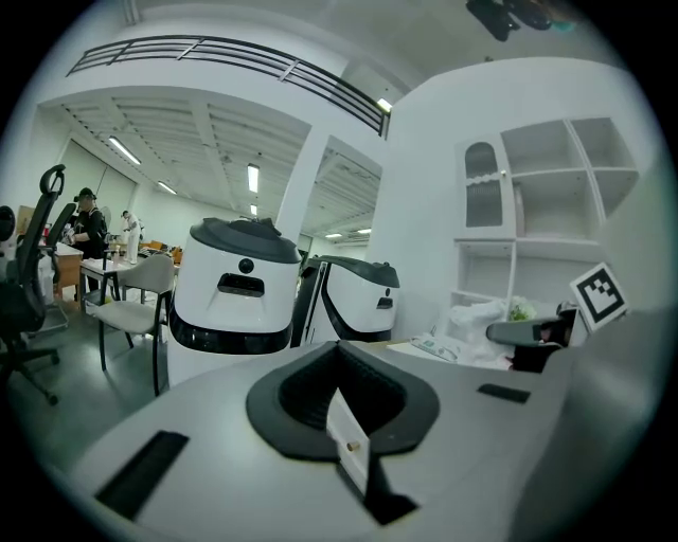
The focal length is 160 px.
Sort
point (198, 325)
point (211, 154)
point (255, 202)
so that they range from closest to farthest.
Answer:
1. point (198, 325)
2. point (211, 154)
3. point (255, 202)

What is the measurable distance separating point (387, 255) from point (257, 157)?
8.387 feet

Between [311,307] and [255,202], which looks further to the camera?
[255,202]

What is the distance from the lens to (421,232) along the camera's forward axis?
1136mm

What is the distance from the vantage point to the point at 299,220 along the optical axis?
1.32m

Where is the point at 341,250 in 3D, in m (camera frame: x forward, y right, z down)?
(4.856, 0.091, -0.561)

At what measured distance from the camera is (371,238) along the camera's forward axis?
1687 millimetres

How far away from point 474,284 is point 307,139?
5.806 feet

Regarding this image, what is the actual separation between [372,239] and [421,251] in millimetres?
644

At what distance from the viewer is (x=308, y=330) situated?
0.95 m

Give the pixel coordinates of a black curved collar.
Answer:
(418,408)

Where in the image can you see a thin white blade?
(341, 422)

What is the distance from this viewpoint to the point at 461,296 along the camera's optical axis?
74.8 cm

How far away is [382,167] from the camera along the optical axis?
1.75 m

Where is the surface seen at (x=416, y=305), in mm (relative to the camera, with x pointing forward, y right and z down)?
(1047, 553, 262)

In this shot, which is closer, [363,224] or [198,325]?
[198,325]

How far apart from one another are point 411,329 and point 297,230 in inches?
47.03

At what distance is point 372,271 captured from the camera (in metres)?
0.89

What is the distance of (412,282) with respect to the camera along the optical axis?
3.691ft
